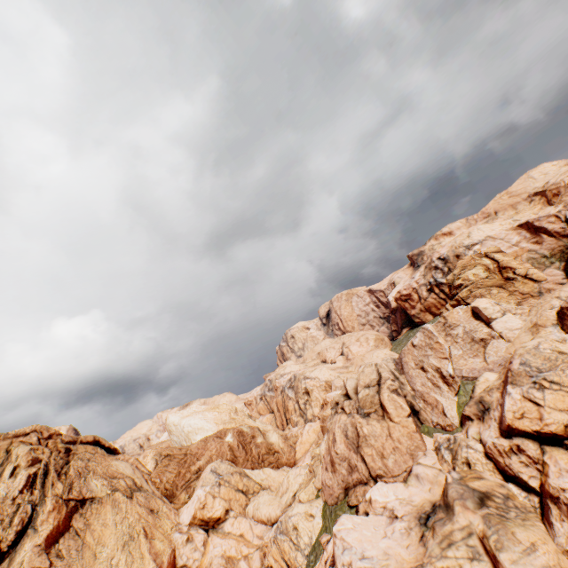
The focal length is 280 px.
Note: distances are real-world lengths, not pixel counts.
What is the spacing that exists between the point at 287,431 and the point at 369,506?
54.3 m

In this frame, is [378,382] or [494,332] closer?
[494,332]

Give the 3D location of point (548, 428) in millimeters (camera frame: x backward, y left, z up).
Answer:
(-16047, -14919, -8149)

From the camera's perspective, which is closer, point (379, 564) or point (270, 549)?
point (379, 564)

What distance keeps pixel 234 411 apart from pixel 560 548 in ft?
182

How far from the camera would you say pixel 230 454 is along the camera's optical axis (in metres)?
46.0

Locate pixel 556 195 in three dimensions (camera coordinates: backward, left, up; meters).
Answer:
(-63.62, -60.94, 19.78)

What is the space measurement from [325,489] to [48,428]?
39.3m

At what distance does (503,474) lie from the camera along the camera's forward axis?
17891 mm

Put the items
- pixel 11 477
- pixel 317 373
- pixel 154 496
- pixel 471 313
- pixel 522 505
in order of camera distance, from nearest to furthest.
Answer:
1. pixel 522 505
2. pixel 471 313
3. pixel 11 477
4. pixel 154 496
5. pixel 317 373

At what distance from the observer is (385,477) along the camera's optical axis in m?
24.0

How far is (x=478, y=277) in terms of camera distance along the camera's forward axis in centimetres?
2830

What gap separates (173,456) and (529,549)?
4929cm

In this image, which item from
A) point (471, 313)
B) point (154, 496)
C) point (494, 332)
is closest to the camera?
point (494, 332)

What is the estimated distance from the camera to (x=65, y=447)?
40.2 metres

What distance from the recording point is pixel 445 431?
919 inches

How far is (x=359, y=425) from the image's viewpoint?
26.8 meters

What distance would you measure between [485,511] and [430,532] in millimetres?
3228

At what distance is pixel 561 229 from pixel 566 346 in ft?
38.9

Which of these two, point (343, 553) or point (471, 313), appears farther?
point (471, 313)

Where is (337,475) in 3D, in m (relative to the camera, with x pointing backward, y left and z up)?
(-26.66, -5.04, -17.95)

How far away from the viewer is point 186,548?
33469 mm

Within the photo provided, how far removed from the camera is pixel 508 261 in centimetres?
2698
